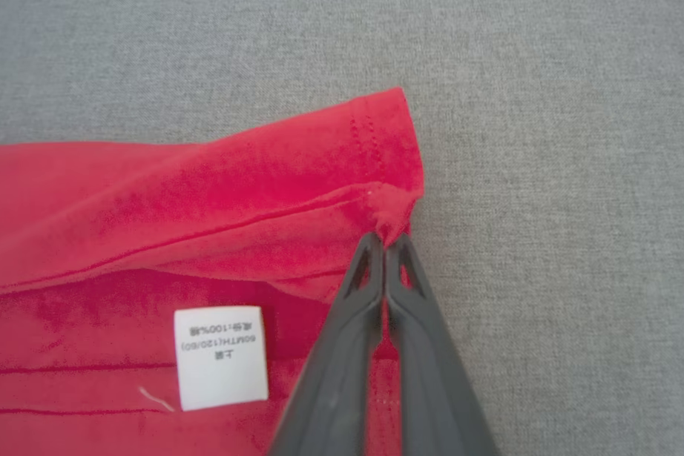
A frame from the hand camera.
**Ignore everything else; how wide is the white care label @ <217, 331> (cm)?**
2.7 cm

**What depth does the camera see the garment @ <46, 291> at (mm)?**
123 mm

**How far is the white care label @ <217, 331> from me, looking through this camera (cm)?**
11.2 cm

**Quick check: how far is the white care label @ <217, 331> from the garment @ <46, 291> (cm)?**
6.9 cm

